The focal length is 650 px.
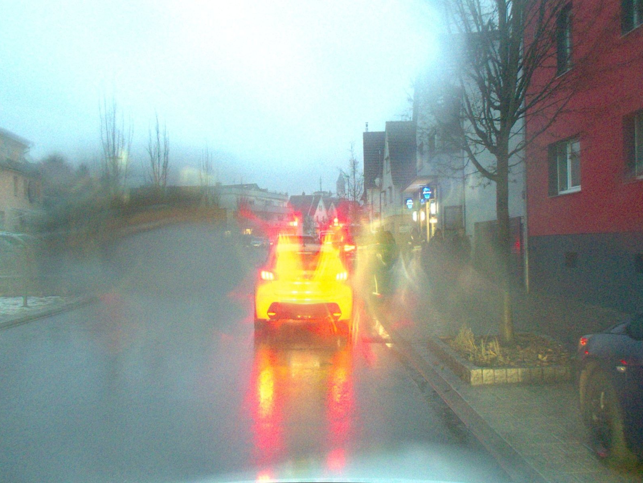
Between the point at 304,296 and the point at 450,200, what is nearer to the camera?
the point at 304,296

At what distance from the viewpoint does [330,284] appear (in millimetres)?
10533

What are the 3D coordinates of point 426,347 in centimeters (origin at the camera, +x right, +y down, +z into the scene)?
(147, 142, 913)

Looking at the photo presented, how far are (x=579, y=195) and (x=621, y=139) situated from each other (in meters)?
2.00

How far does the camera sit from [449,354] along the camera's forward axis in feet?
27.2

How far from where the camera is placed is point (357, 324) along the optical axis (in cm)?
1059

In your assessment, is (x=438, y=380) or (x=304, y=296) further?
(x=304, y=296)

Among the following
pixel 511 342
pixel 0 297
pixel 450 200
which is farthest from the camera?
pixel 450 200

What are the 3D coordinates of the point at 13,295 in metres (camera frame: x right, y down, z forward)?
(-7.33, 1.23, 15.42)

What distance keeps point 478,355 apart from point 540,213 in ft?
31.5

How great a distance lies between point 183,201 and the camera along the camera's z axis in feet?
231

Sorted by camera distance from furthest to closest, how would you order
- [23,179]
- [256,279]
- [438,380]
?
[23,179]
[256,279]
[438,380]

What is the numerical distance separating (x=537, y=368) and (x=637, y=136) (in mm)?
6901

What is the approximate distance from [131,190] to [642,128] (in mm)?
17018

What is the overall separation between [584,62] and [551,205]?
8.57 meters

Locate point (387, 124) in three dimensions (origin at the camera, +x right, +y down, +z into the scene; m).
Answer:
(5.25, -8.84, 51.78)

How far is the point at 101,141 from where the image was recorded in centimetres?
2275

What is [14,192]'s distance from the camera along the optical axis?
1952 inches

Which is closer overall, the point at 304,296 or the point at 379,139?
the point at 304,296

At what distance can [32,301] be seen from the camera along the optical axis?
579 inches

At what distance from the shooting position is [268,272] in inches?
418

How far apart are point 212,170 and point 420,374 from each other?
122ft

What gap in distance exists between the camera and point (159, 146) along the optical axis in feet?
96.0
